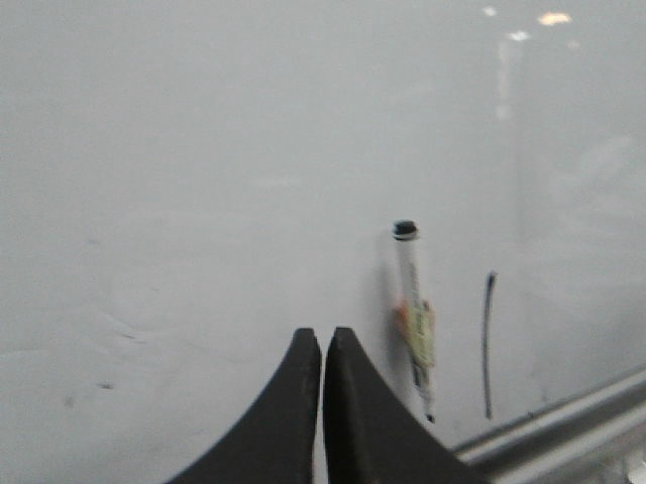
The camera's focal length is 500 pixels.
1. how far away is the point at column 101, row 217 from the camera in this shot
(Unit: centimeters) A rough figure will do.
24
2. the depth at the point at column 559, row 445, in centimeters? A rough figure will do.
46
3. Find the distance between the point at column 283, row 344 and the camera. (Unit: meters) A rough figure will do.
0.29
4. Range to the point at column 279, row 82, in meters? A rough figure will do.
0.26
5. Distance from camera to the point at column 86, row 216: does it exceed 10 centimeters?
Yep.
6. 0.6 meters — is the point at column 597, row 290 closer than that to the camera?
Yep.
